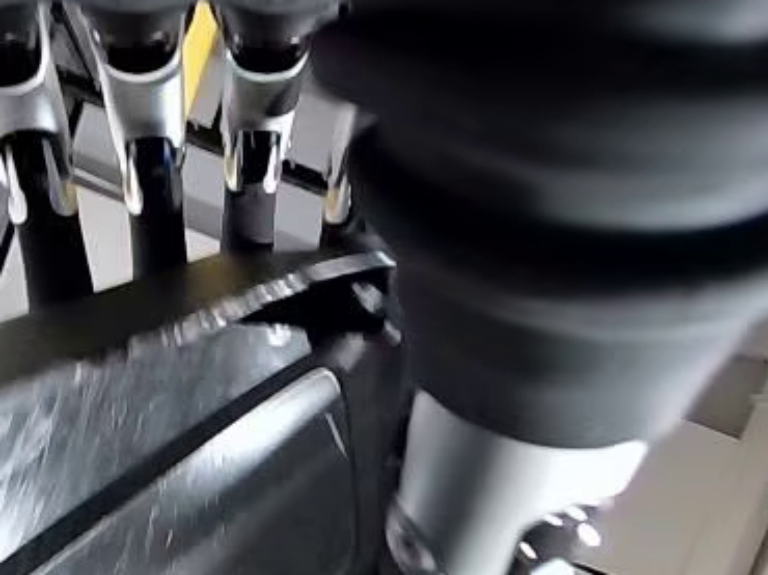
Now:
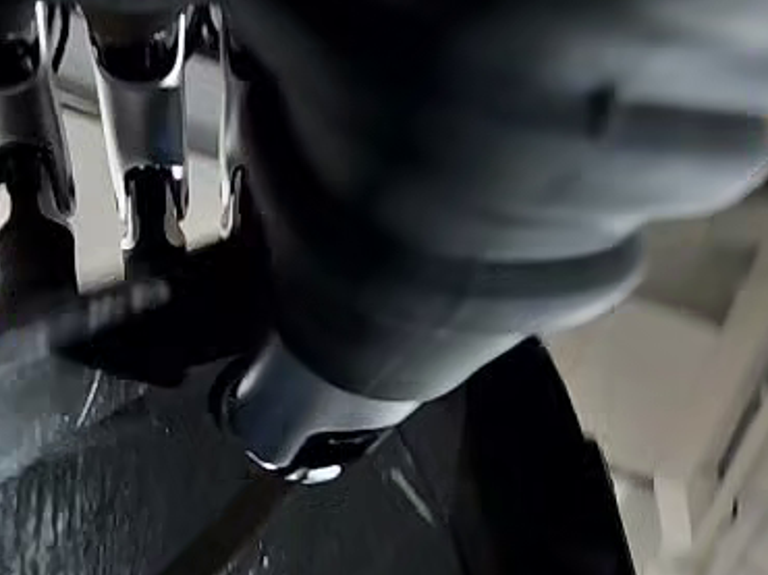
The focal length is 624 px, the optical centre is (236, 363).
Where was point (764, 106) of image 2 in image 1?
on the gripper
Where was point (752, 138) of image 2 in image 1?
on the gripper
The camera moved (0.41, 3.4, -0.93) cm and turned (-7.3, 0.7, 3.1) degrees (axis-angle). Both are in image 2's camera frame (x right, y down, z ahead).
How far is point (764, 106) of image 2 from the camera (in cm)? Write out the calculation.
Same point in image 1: it moves with the camera, so can't triangulate
Depth by eye ≈ 5.2 cm
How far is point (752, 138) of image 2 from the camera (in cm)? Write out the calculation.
Same point in image 1: it moves with the camera, so can't triangulate
Depth by eye ≈ 5.3 cm
